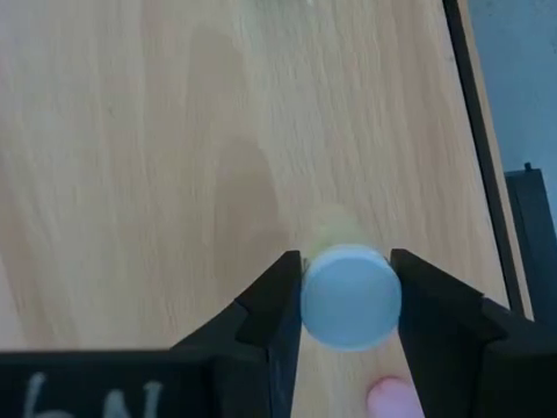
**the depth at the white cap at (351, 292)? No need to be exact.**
0.09 m

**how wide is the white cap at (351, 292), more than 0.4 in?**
yes

